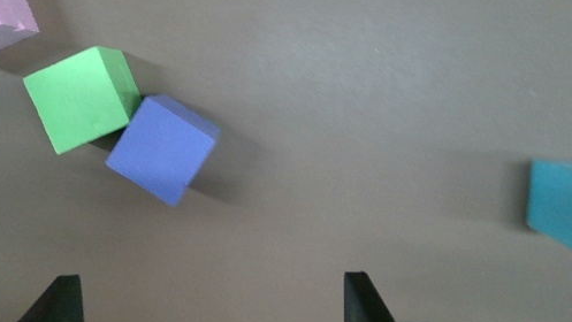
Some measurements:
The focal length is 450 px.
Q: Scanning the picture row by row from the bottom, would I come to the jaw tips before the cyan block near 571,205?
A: yes
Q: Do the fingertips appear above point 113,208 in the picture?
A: no
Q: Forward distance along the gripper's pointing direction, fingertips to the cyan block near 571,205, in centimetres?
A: 16.5 cm
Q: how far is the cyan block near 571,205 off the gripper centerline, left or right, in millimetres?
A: right: 260 mm
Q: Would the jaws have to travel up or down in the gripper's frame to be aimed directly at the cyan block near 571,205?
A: down
